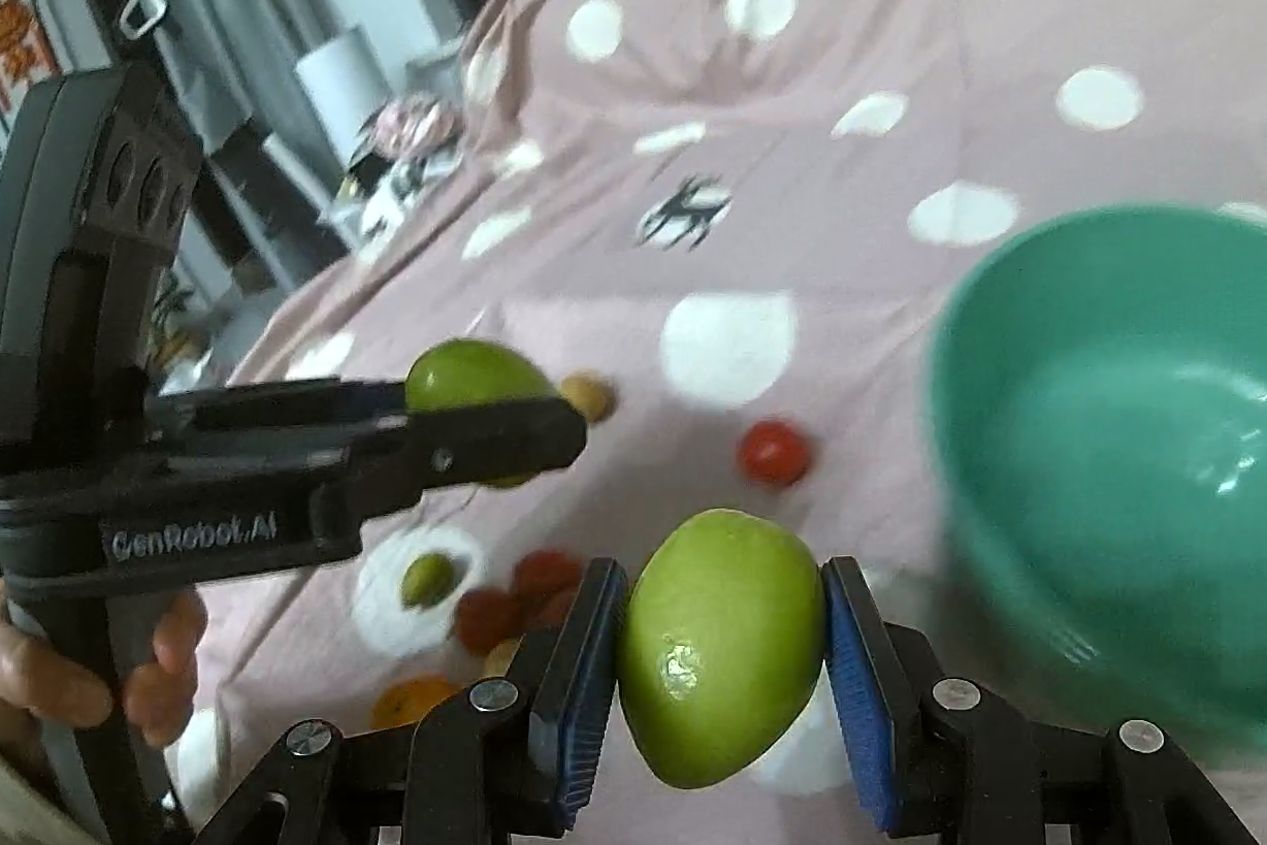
A list sorted from nearest to farthest from the camera puts the green oval fruit seen at [723, 624] before the tomato seen at [775, 452]. Is that order wrong or correct?

Correct

Under the rule 'ignore the tomato seen at [775, 452] unless it is the nearer of it and the green oval fruit seen at [723, 624] to the lens', is the tomato seen at [775, 452] ignored?

Yes

Where, left or right, would the green bowl seen at [1222, 489] be in a left-right mirrored copy of the picture?

Left

